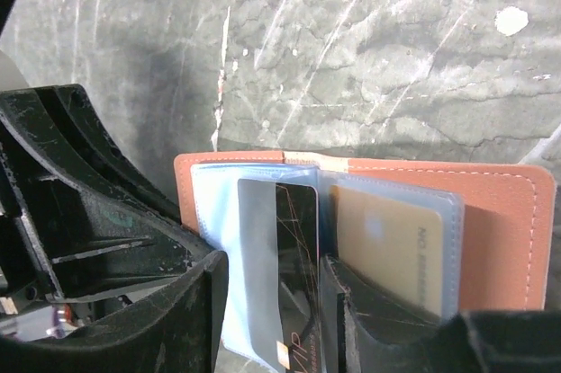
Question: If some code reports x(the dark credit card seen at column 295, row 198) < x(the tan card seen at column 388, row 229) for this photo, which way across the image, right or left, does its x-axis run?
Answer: Right

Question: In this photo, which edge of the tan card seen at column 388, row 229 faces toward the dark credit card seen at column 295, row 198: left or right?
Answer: Left

